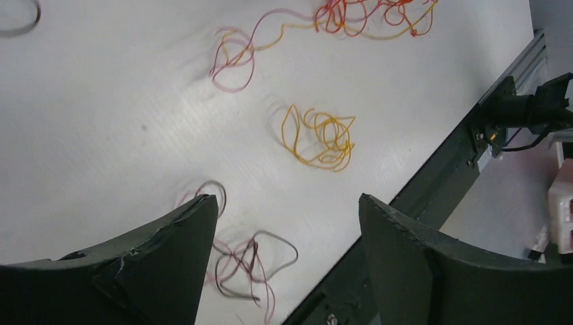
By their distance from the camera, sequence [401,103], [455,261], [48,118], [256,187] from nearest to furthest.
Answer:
1. [455,261]
2. [48,118]
3. [256,187]
4. [401,103]

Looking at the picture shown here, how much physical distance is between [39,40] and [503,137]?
766mm

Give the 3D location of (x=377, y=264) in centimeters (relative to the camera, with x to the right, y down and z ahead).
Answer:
(3.5, 4.0, 11.6)

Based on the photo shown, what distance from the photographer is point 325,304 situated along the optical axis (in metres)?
0.396

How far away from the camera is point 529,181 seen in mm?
749

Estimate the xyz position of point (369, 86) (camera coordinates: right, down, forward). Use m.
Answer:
(0.112, -0.107, 0.404)

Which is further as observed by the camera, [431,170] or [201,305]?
[431,170]

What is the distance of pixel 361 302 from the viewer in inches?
17.22

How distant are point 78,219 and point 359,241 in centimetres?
33.9

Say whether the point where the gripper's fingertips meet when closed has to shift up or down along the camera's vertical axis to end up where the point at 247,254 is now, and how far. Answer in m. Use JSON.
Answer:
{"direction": "down", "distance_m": 0.085}

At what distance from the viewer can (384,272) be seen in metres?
0.109

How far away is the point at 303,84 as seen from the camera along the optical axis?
1.140 feet

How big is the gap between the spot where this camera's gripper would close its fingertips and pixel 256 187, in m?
0.183

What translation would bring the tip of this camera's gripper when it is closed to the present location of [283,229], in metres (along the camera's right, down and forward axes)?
(-0.005, 0.061, 0.204)

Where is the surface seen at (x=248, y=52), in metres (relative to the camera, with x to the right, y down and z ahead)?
(-0.043, -0.117, 0.309)

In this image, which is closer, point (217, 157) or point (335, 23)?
point (217, 157)

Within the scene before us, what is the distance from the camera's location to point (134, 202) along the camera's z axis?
0.873 feet

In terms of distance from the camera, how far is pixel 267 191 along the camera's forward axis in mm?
336

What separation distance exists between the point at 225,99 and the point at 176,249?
227 millimetres

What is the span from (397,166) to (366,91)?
13.1cm

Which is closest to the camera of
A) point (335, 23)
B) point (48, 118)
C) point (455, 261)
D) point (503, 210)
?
point (455, 261)

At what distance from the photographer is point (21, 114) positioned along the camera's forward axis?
8.65 inches

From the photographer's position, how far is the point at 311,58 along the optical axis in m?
0.350

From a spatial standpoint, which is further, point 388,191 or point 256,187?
point 388,191

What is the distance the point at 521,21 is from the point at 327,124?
595 millimetres

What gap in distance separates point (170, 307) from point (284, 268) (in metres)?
0.283

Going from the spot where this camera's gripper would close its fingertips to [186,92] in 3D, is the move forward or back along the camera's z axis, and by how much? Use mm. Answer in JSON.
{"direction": "forward", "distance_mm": 131}
